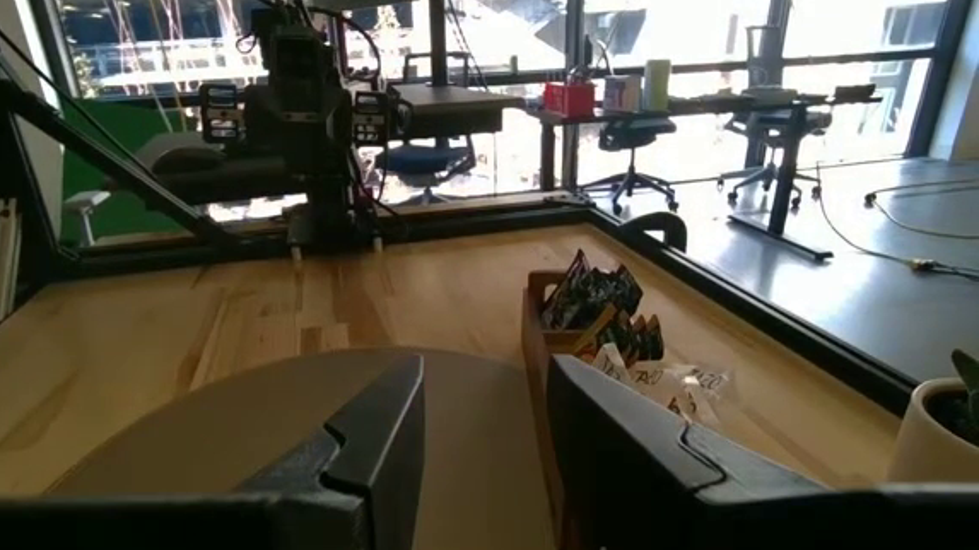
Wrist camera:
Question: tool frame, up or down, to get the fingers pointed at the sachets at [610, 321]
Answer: It's down.

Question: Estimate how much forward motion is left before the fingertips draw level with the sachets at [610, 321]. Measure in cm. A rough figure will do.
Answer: About 24 centimetres along the axis.

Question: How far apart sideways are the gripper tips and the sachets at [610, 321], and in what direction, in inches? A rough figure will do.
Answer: Looks like 4 inches right.

